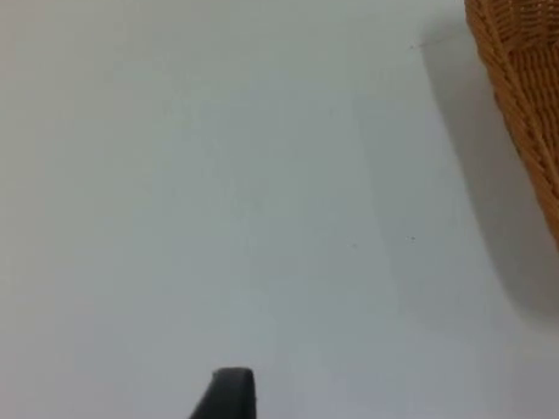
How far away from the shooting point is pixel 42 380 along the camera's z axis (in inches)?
16.80

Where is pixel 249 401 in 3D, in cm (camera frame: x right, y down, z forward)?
(-0.6, 3.5, 13.6)

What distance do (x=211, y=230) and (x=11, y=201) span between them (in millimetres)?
143

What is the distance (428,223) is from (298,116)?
13.7 centimetres

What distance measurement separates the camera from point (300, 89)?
0.591m

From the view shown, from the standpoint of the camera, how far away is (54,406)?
16.38 inches

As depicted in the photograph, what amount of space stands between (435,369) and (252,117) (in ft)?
0.796

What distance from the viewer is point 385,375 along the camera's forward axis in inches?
16.71

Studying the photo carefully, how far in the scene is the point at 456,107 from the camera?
570 mm

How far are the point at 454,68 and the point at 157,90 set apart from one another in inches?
9.37

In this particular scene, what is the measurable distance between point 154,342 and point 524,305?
22.3 centimetres

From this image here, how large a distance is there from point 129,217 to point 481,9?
29.5 cm

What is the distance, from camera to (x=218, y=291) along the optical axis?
1.524 feet

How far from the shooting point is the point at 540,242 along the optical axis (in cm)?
48.4

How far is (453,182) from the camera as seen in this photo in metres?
0.521

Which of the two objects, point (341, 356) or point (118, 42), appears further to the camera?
point (118, 42)

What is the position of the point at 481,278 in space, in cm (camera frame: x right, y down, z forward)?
(12.6, 4.3, 46.7)

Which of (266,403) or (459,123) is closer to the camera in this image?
(266,403)

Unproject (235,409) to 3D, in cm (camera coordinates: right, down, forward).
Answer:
(-0.8, 3.4, 12.8)

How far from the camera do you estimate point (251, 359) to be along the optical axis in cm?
43.3

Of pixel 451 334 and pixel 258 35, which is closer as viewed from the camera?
pixel 451 334
